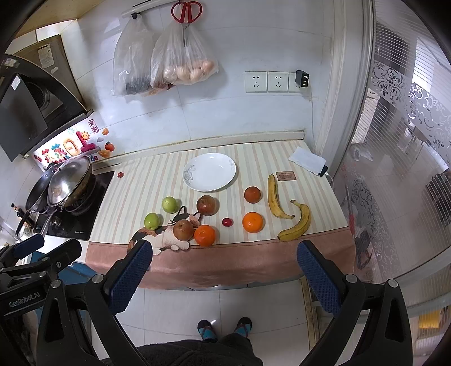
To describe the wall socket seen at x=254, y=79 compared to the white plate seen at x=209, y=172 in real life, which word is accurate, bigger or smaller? smaller
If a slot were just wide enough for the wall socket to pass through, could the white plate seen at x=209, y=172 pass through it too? no
